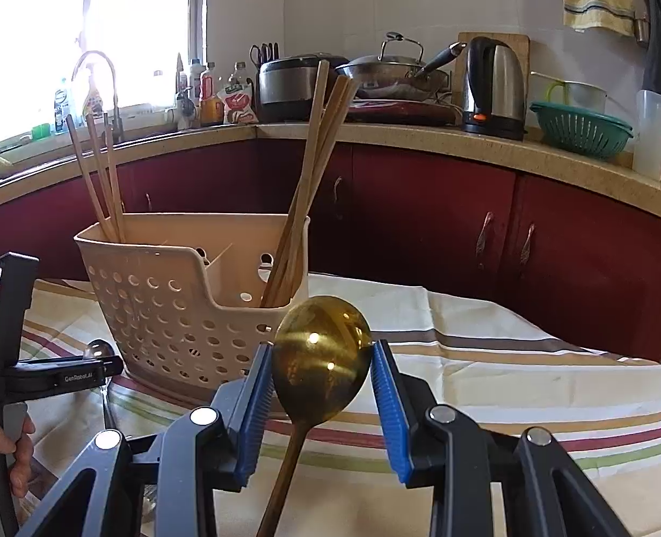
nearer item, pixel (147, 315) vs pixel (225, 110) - pixel (147, 315)
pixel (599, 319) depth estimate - 16.3 in
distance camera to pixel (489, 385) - 10.2 in
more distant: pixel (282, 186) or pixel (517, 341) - pixel (282, 186)
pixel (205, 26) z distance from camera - 43.1 in
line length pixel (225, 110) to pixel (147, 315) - 41.0 in
